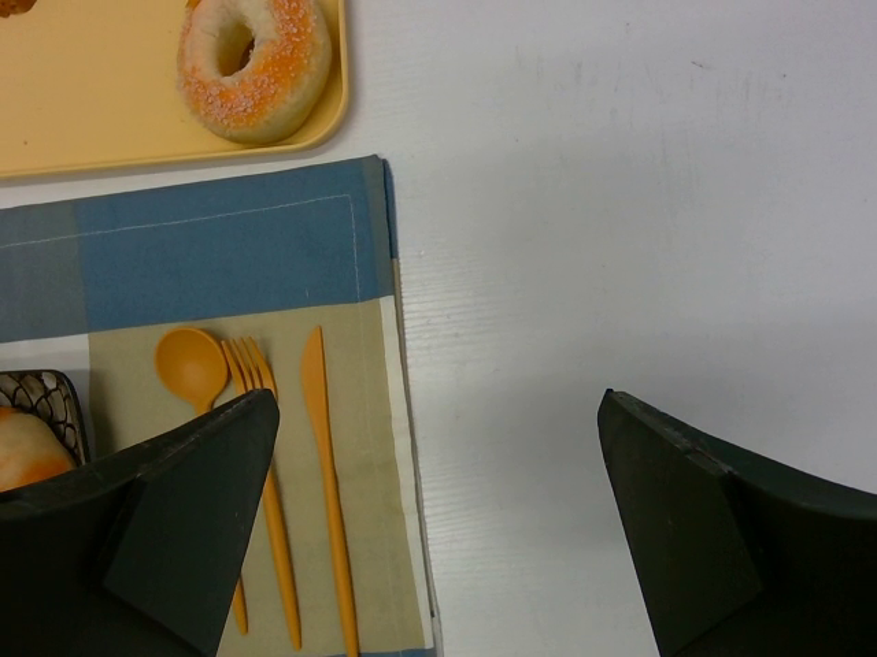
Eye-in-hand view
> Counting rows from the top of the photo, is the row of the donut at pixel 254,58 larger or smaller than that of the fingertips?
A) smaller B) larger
A
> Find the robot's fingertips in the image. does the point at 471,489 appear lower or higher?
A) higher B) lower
B
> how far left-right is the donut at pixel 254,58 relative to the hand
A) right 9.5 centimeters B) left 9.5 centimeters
B
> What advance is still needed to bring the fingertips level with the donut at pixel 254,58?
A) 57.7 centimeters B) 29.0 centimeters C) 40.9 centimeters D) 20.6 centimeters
D
